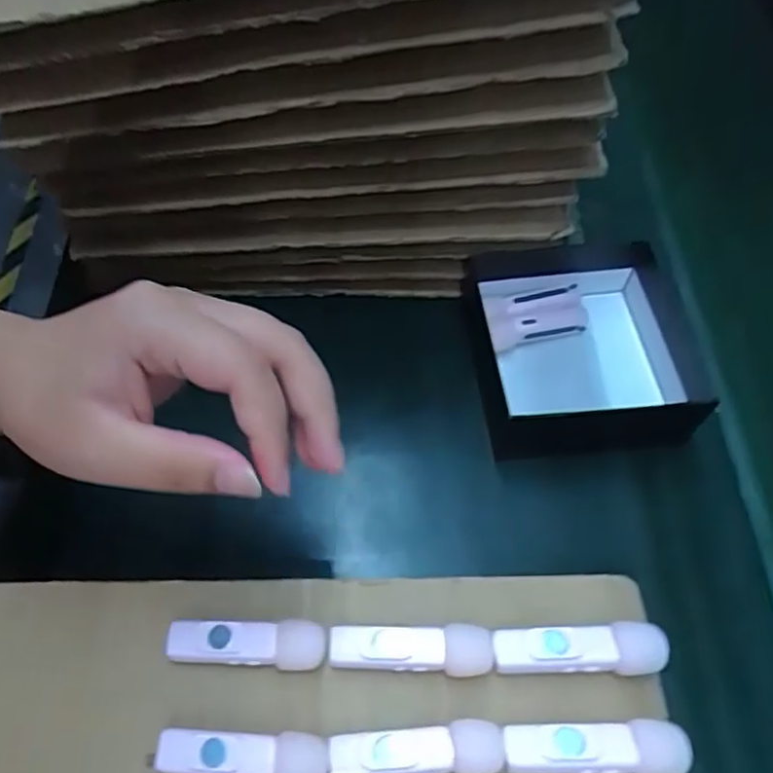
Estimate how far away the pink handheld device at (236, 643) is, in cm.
27.5
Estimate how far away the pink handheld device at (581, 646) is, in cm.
26.1
